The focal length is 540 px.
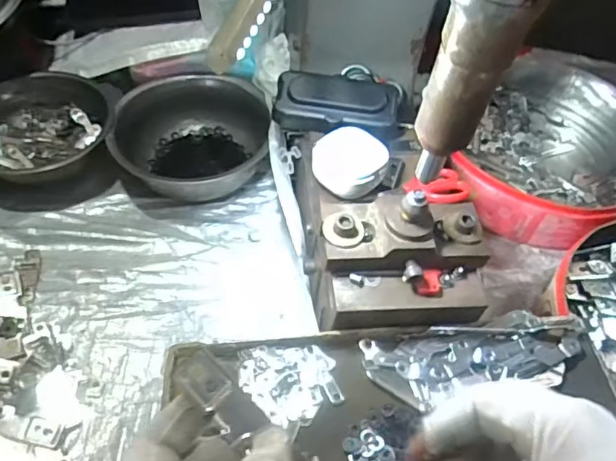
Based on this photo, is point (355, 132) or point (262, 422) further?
point (355, 132)

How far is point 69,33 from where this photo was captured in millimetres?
603

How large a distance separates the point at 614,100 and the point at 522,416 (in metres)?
0.56

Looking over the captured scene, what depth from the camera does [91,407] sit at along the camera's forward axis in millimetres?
414

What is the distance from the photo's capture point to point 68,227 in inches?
19.95

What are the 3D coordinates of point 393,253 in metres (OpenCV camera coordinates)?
(0.060, 0.016, 0.376)

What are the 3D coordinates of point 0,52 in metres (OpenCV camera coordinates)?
(-0.325, -0.188, 0.570)

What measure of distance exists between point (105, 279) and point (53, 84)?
0.781 feet

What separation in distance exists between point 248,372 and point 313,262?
99 millimetres

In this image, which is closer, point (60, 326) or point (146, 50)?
point (60, 326)

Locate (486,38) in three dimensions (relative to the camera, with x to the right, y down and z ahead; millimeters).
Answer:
(83, -90, 253)

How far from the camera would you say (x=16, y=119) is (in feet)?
1.86

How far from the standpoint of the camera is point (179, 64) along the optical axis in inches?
23.01

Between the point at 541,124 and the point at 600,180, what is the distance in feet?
0.33

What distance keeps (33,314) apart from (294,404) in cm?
24.4

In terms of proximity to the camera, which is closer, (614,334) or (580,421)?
(580,421)

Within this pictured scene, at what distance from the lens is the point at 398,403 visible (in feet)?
1.20

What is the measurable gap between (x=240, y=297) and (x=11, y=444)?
203mm

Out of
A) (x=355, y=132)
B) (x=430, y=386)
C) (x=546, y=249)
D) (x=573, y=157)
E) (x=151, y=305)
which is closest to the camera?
(x=430, y=386)

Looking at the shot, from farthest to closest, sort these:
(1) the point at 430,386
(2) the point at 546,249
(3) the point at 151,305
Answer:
1. (2) the point at 546,249
2. (3) the point at 151,305
3. (1) the point at 430,386

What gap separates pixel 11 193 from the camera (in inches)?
20.68

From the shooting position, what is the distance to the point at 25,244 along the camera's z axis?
19.38 inches

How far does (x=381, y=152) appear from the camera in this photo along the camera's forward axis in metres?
0.42
